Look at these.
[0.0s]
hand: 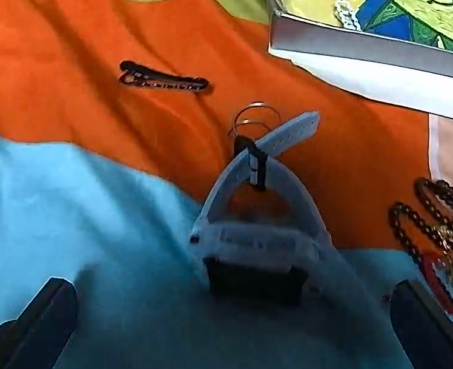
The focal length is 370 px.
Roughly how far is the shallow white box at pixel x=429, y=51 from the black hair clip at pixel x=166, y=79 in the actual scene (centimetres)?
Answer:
19.0 cm.
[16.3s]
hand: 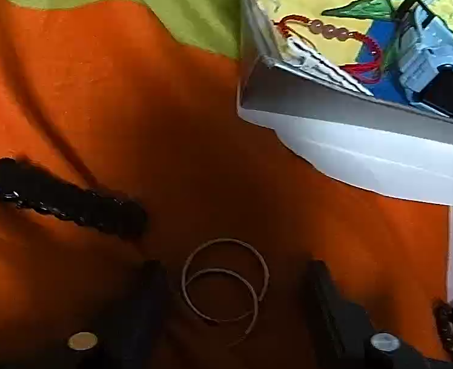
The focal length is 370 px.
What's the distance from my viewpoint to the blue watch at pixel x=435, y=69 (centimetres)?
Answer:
16.2 cm.
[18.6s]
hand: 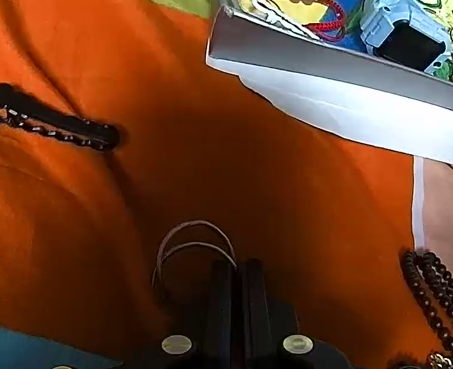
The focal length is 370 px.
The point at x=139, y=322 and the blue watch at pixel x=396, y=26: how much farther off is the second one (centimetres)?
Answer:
7.0 cm.
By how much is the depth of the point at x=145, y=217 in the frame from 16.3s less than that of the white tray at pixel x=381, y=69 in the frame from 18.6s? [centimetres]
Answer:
5.1 cm.
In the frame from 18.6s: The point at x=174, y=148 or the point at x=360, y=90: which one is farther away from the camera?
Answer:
The point at x=360, y=90.
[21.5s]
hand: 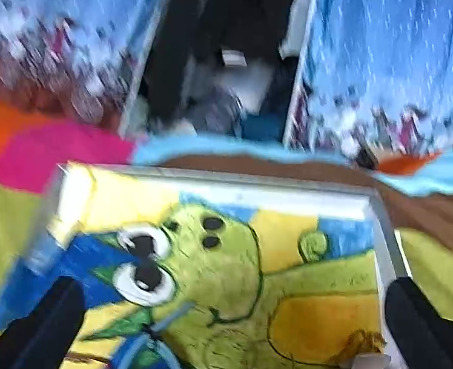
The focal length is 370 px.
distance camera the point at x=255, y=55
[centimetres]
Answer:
107.7 cm.
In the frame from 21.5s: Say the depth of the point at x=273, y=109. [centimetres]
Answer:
129.9 cm.
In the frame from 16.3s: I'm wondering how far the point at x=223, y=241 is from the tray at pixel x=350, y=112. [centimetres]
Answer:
8.2 cm.
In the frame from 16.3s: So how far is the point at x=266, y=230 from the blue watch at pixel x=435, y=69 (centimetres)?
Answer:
12.2 cm.
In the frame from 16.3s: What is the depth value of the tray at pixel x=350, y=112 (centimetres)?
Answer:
15.8 cm.
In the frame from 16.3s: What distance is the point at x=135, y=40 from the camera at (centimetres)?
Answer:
15.2 cm.
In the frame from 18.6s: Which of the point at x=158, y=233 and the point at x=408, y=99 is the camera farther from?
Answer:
The point at x=408, y=99.
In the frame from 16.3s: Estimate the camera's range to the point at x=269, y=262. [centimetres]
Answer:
12.8 cm.
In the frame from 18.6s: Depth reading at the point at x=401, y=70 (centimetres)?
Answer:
17.3 cm.
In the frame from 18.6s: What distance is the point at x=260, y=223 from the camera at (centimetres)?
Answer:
13.8 cm.
